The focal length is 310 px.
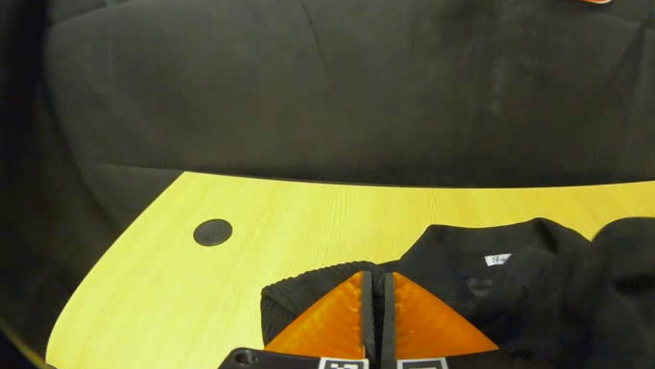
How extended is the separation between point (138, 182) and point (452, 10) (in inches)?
25.35

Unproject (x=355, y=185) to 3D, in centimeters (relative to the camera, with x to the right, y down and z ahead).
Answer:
(4.3, 0.3, 46.9)

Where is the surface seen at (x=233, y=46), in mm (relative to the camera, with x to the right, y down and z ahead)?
(-146, -219, 388)

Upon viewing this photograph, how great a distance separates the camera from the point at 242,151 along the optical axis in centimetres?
47.2

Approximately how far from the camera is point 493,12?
304mm

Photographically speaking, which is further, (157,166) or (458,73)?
(157,166)

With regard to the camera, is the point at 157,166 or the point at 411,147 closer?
the point at 411,147

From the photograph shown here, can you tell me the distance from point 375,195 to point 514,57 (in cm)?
30.6

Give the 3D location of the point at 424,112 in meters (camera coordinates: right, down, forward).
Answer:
(0.135, -0.112, 0.397)

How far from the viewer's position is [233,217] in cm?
39.3

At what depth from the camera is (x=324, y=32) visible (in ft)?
1.177

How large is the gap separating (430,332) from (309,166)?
1.305 ft

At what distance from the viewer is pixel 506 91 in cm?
36.2

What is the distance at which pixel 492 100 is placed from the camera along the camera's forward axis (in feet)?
1.223

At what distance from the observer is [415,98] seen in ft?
1.274

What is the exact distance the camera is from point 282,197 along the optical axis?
1.412 ft

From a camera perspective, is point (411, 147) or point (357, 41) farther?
point (411, 147)

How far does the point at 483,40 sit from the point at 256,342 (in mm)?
479

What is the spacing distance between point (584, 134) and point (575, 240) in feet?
0.877

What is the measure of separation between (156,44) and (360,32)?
1.112ft

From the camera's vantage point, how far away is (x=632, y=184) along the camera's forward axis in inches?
13.91
